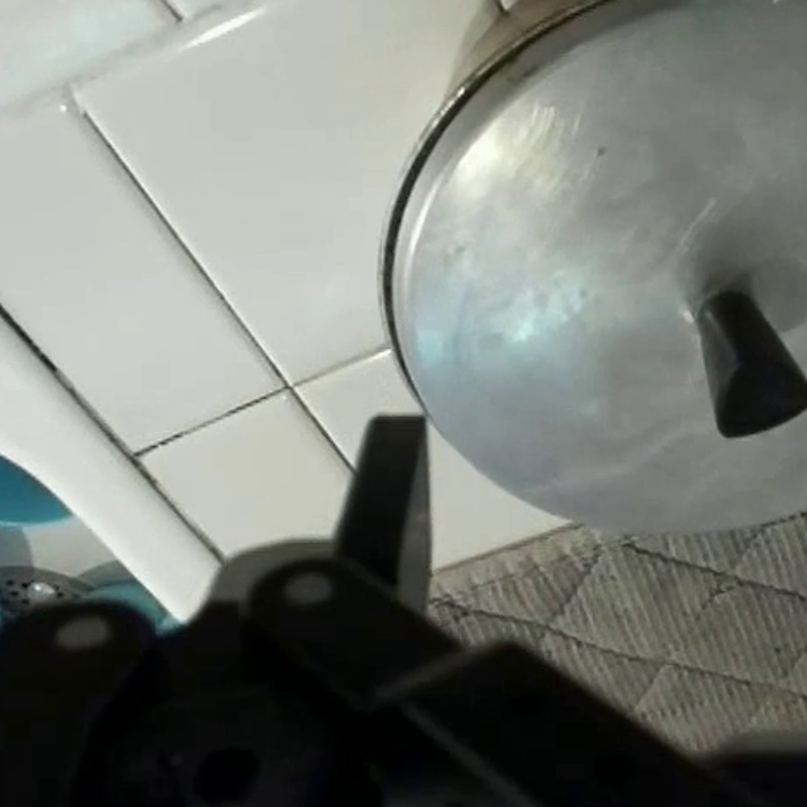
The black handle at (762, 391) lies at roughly 0.269 m from the camera.
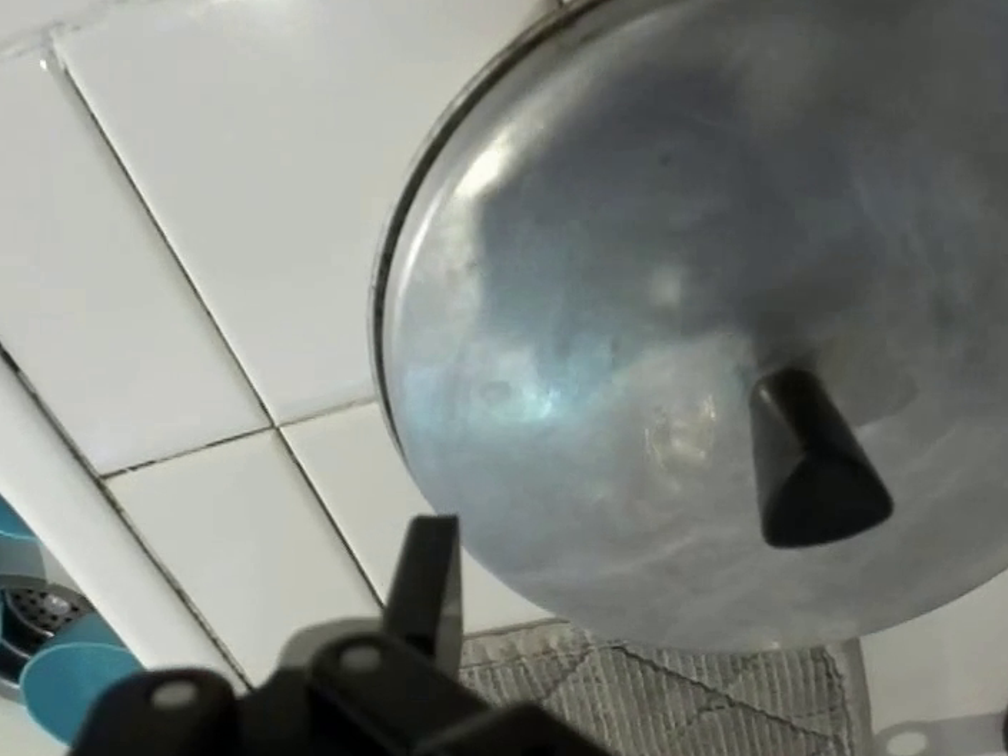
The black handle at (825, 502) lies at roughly 0.172 m from the camera.
